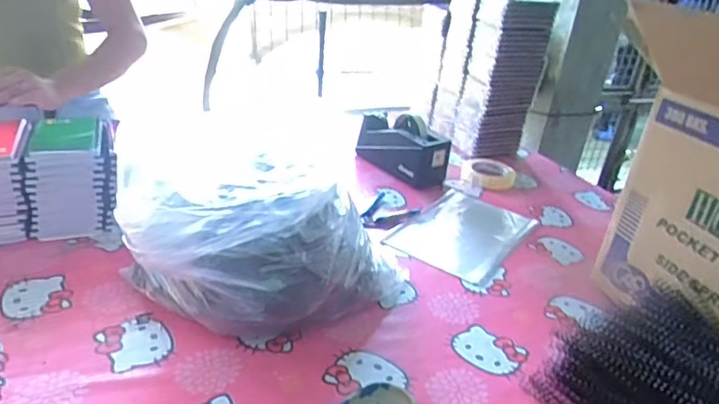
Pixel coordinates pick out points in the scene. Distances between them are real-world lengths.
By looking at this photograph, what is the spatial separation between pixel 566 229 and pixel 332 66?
54.09 inches

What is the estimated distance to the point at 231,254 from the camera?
0.552 m

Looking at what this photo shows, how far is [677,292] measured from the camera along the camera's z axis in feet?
2.104

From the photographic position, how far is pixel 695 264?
63.0 cm

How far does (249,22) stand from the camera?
181.2 centimetres

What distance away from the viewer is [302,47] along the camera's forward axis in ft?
6.428

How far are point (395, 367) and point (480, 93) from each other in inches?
29.68

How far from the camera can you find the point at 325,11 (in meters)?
1.938

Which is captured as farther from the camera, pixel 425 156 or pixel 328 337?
pixel 425 156

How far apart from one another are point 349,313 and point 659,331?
35.2cm

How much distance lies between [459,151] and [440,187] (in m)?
0.258

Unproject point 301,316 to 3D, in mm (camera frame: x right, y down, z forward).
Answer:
(-65, 128, 596)

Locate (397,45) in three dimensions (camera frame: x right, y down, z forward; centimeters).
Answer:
(14.8, -61.8, 209.7)

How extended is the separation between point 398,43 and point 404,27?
67 millimetres

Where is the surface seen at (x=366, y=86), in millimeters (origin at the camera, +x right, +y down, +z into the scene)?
(27, -450, 2075)

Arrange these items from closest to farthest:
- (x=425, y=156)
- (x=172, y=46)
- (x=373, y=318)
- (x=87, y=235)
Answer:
1. (x=373, y=318)
2. (x=87, y=235)
3. (x=425, y=156)
4. (x=172, y=46)

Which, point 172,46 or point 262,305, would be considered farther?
point 172,46

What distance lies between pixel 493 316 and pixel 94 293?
1.665ft

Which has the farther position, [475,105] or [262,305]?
[475,105]

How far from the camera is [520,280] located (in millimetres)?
782

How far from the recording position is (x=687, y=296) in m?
0.629

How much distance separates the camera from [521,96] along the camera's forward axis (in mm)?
1226

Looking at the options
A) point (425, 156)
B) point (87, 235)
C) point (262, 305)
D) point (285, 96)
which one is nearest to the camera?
point (262, 305)
